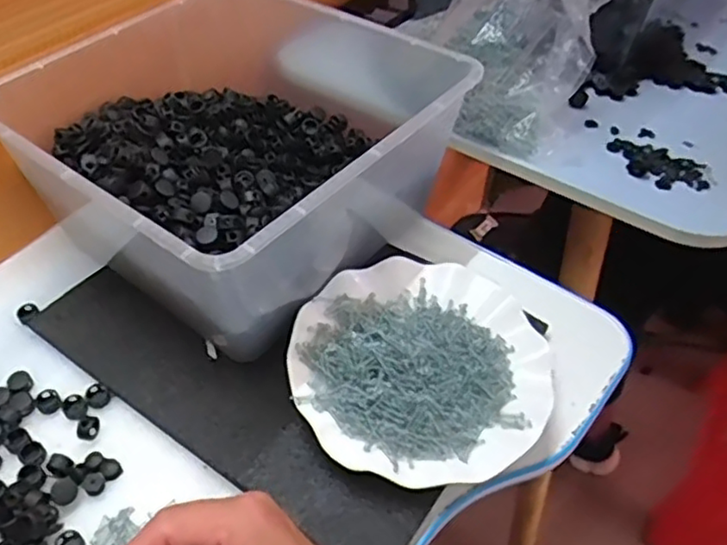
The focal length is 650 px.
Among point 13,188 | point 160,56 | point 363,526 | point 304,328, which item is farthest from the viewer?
point 160,56

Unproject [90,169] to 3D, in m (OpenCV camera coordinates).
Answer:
(-0.213, -0.081, 0.492)

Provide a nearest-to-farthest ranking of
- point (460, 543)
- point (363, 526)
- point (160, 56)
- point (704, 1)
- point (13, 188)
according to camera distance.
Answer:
point (363, 526), point (13, 188), point (160, 56), point (704, 1), point (460, 543)

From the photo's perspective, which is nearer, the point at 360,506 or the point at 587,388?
the point at 360,506

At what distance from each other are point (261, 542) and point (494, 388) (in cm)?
20.4

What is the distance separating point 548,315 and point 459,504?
0.18 m

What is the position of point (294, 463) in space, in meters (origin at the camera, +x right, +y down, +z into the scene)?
(-0.047, 0.128, 0.432)

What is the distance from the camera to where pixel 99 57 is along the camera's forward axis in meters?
0.56

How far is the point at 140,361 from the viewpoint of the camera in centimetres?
49.3

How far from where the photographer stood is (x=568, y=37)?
1.908 ft

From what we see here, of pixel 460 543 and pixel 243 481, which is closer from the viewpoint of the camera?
pixel 243 481

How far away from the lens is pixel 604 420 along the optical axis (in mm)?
1113

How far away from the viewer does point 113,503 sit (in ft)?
1.38

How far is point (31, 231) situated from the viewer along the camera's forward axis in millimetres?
580

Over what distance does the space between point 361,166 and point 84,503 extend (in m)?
0.29

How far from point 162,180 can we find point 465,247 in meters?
0.28

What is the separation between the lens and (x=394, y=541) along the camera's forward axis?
40.8 centimetres

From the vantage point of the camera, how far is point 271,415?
457 millimetres

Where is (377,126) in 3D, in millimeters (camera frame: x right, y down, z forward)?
(13, -140, 620)

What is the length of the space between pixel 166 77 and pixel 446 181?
101.1 centimetres

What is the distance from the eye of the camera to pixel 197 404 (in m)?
0.47

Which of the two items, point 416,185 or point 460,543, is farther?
point 460,543

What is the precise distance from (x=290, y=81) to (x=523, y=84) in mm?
242
